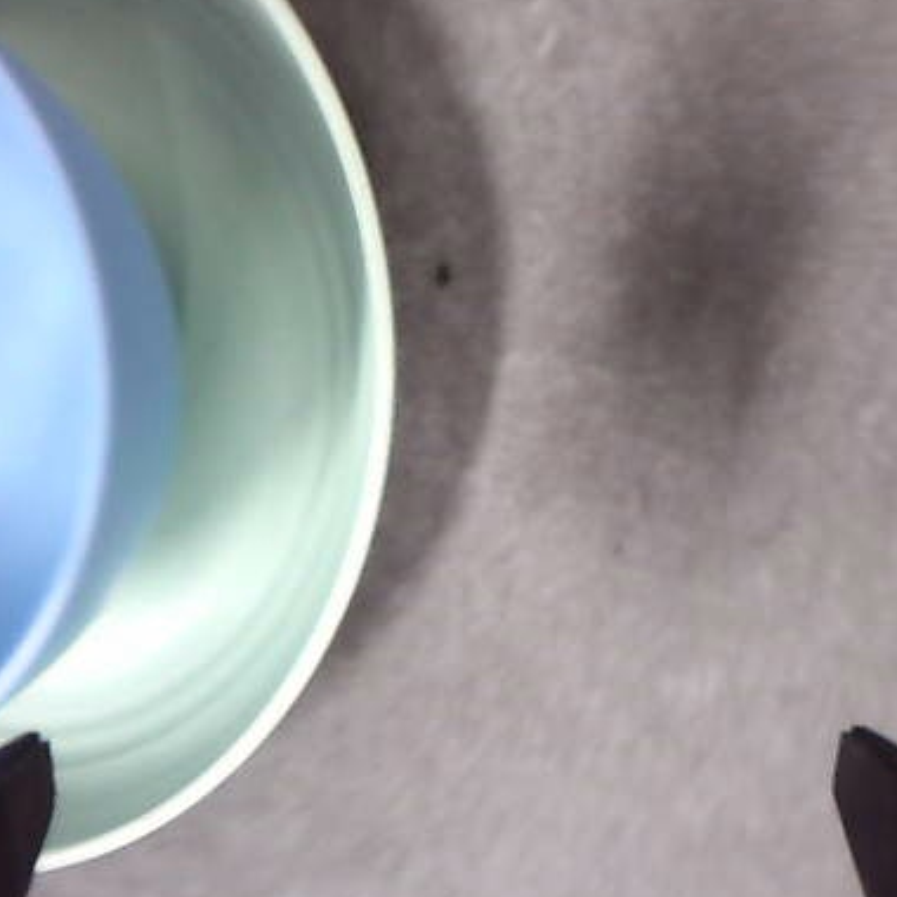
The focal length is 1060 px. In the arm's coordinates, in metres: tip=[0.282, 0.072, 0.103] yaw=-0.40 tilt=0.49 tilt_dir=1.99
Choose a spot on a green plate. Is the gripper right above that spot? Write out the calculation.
Green plate: pixel (175, 50)
Going straight down, the gripper lands at: (597, 659)
Gap right in the picture ≈ -0.083 m
Gap up in the picture ≈ 0.115 m
Picture right, in the arm's axes = (cos(yaw), sin(yaw)) = (cos(-0.40), sin(-0.40)) = (0.921, -0.389)
Picture up, in the arm's axes = (-sin(yaw), cos(yaw)) = (0.389, 0.921)
Move = gap right × picture right + gap up × picture up = -0.083 × (0.921, -0.389) + 0.115 × (0.389, 0.921) = (-0.032, 0.138) m
Goal = tip + move = (0.282, 0.072) + (-0.032, 0.138) = (0.250, 0.210) m
Distance to move = √((-0.032)² + 0.138²) = 0.142 m
Lined up (within 0.02 m)? 0.142 ≥ 0.02, so no
